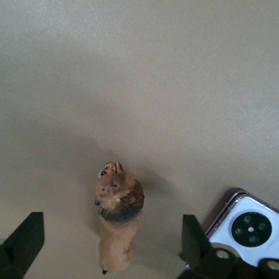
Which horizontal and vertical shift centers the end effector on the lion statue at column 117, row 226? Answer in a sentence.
0.3cm to the right and 0.5cm up should do it.
